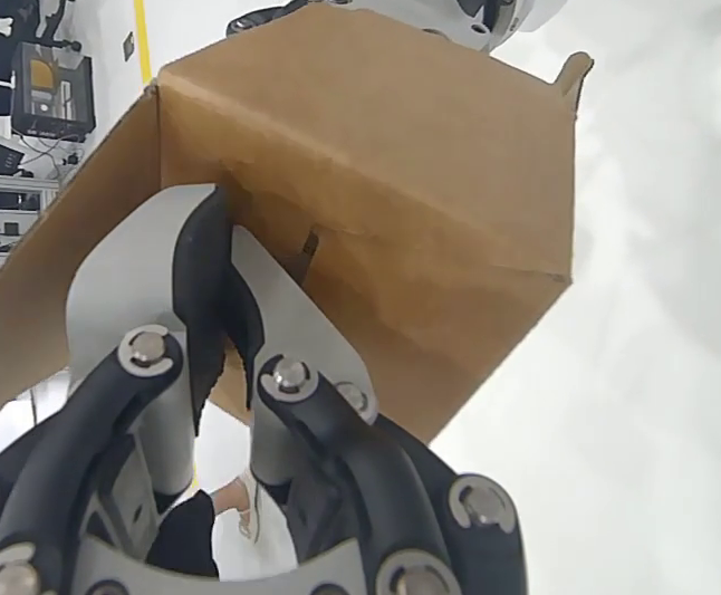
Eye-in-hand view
Is the camera more than 1000 millimetres away from the point at 580,537? Reply YES or NO.
NO

What is the direct line distance between the point at 669,86 and the point at 105,65?
approx. 2894 millimetres

closer to camera: the point at 105,65 or the point at 692,79?
the point at 692,79

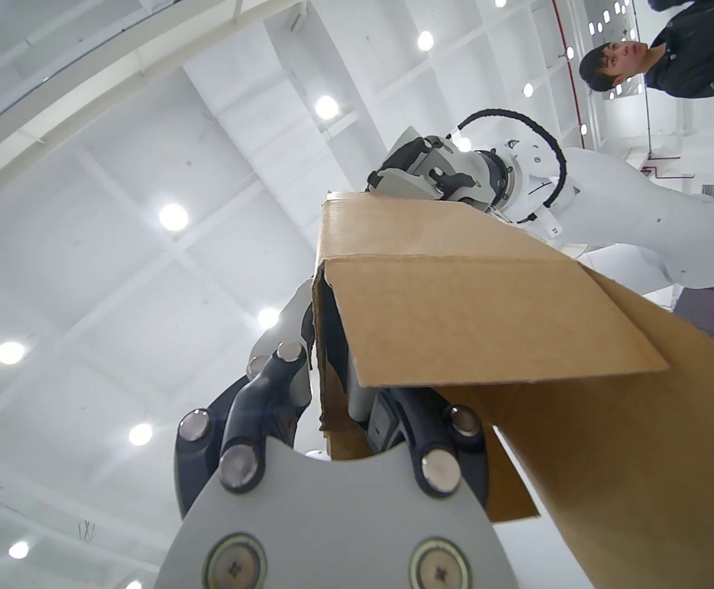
Is the camera more than 1800 millimetres away from the point at 175,419? Reply YES or NO.
YES

What is the direct line distance between the point at 157,120 and the point at 102,51?
approx. 909 millimetres

closer to camera: the point at 102,51 or the point at 182,265?
the point at 102,51

